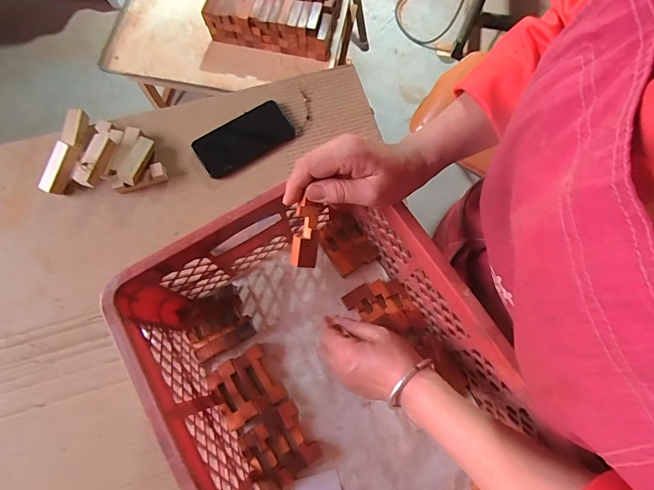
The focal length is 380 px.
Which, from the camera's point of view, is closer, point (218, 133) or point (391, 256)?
point (391, 256)

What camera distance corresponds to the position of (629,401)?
0.582 feet

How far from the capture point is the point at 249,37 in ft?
3.104

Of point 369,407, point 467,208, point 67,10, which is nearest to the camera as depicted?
point 467,208

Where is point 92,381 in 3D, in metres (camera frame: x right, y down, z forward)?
(-0.327, 0.191, 0.527)

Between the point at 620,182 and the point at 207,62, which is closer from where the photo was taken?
the point at 620,182

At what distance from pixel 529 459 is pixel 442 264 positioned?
18.0 centimetres

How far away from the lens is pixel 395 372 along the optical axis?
395 millimetres

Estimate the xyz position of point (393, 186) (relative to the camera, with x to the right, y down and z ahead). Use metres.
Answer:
(0.063, -0.055, 0.354)

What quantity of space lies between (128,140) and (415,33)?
1521mm

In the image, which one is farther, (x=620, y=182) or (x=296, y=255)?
(x=296, y=255)

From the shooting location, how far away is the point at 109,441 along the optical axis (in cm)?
50.5

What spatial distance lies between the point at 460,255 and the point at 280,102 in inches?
16.16

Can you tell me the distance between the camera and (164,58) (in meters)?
0.926

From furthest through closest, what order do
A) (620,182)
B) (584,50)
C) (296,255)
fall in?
(296,255) → (584,50) → (620,182)

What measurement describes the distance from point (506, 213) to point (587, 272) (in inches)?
4.48

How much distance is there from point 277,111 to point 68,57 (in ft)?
4.920

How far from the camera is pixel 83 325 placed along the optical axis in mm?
547

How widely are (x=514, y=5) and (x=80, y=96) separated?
6.645 feet

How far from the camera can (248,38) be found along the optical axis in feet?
3.106

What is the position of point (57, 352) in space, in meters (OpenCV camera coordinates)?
(-0.384, 0.153, 0.536)

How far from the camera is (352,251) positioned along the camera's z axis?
55.5 centimetres

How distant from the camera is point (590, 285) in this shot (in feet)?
0.600
